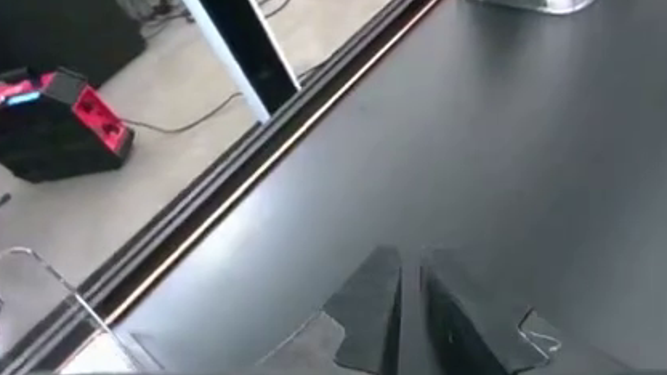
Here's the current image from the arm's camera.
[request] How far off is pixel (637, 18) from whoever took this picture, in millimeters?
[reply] 434
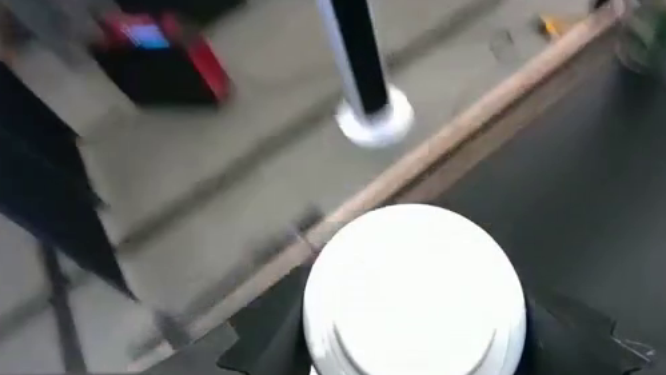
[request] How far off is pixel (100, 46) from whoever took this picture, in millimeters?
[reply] 1931
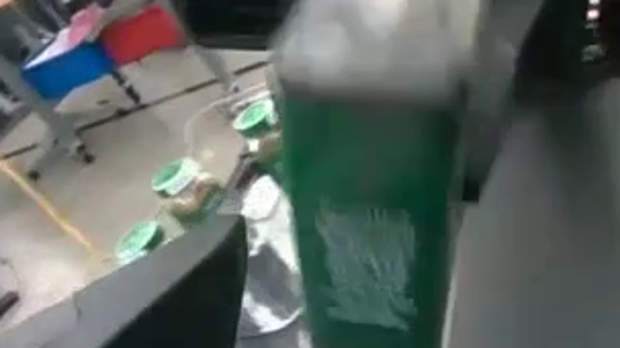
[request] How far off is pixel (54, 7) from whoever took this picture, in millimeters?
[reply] 3837
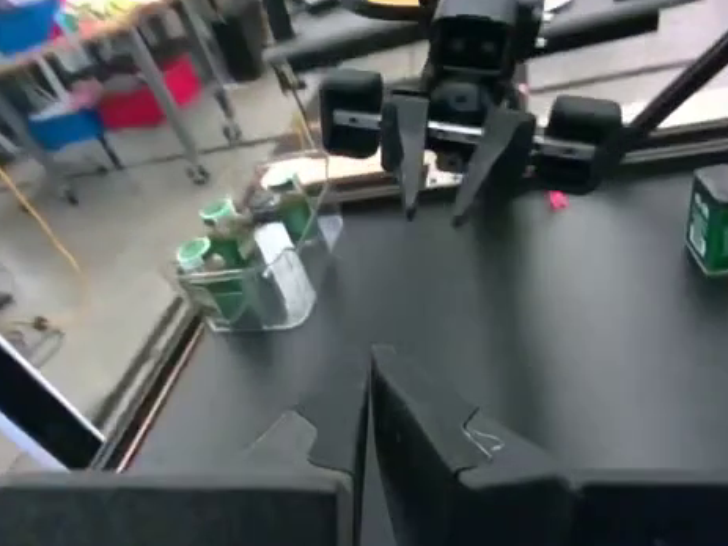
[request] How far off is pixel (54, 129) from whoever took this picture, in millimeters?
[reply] 3161
